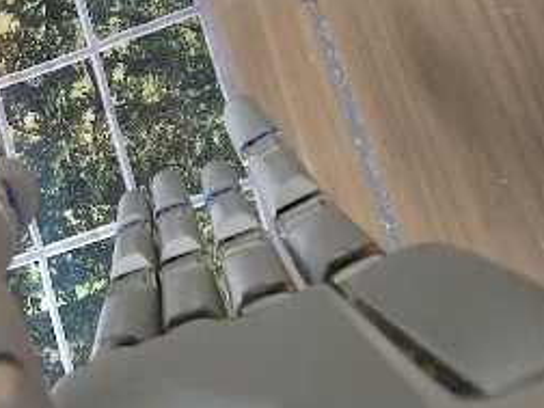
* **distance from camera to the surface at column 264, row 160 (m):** 0.144
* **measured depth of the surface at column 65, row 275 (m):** 0.532
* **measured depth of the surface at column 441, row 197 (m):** 0.237
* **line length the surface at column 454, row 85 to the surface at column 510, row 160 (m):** 0.033
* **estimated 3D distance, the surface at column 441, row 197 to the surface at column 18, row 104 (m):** 0.487
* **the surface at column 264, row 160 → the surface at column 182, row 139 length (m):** 0.427
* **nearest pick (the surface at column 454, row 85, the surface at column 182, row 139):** surface at column 454, row 85
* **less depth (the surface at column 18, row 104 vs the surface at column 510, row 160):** surface at column 510, row 160
